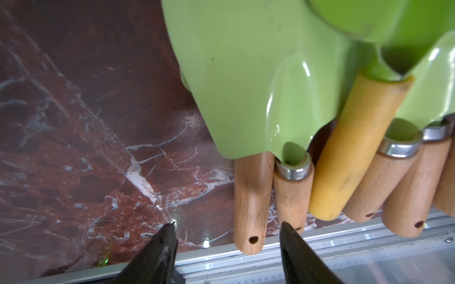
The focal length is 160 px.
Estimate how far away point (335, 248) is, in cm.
21.8
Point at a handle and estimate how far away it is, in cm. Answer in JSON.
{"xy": [253, 168], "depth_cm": 7.9}
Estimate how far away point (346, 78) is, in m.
0.066
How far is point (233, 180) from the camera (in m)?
0.121
